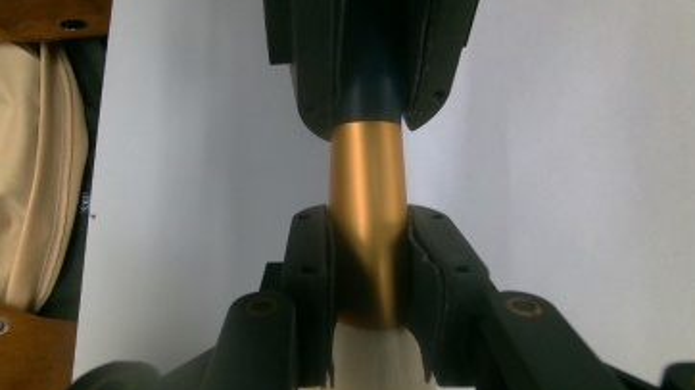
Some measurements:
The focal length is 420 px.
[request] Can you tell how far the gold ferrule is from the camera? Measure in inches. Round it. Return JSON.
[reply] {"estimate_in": 3}
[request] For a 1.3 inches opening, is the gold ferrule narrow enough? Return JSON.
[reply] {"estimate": true}
